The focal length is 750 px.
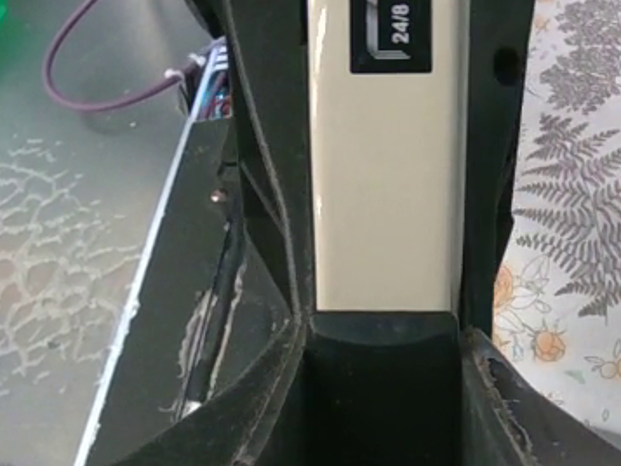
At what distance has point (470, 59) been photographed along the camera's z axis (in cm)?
19.3

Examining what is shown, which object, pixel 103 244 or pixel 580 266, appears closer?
pixel 580 266

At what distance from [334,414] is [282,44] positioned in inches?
3.86

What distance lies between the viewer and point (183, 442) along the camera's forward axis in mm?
89

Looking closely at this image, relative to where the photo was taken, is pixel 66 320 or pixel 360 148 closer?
pixel 360 148

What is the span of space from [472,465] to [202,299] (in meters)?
0.41

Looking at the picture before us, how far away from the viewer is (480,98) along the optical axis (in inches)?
7.57

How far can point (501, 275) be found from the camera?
0.44m

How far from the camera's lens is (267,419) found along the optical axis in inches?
3.78

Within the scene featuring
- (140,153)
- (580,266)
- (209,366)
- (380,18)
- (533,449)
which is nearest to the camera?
(533,449)

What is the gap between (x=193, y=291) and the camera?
523mm

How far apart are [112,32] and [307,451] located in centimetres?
69.0

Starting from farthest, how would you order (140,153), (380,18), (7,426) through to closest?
(140,153)
(7,426)
(380,18)

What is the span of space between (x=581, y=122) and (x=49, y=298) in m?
0.40

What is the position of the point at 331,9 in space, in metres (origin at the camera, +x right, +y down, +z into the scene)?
(0.004, -0.035, 0.121)

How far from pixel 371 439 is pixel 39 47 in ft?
2.45

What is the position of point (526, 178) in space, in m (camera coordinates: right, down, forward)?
(0.140, -0.035, 0.477)

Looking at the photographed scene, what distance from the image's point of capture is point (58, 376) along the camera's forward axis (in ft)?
1.73

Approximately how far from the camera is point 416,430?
12.7 centimetres

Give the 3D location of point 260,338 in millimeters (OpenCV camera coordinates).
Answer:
(-31, 68, 485)

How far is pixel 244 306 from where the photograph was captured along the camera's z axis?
505 mm

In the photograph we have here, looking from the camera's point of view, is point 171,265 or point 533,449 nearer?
point 533,449
